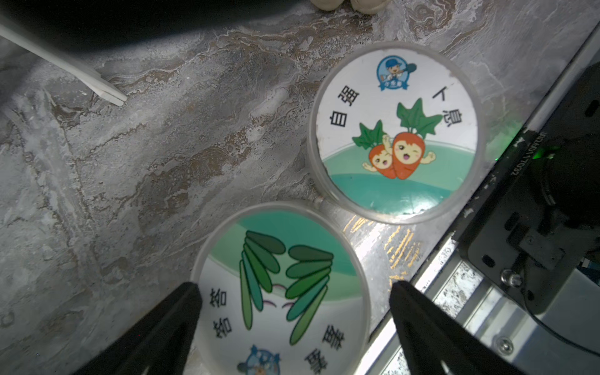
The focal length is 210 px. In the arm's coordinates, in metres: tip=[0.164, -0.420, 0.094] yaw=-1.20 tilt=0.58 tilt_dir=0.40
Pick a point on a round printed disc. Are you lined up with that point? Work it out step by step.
Round printed disc: at (278, 275)
Going straight down, the gripper lands at: (295, 294)
Error right in the image ~ -0.007 m
Error up in the image ~ 0.010 m
Image right, in the arm's axes = (cos(yaw), sin(yaw)) = (cos(-1.20), sin(-1.20)) = (0.362, -0.932)
Image up, in the arm's axes = (-sin(yaw), cos(yaw)) = (0.932, 0.362)
Move = error right * image right + error up * image up = -0.007 * (0.362, -0.932) + 0.010 * (0.932, 0.362) = (0.007, 0.010) m
New position = tip + move = (0.164, -0.420) + (0.007, 0.010) = (0.171, -0.410) m
Distance to move = sqrt(0.007**2 + 0.010**2) = 0.012 m
Lined up (within 0.02 m)? 0.012 < 0.02, so yes
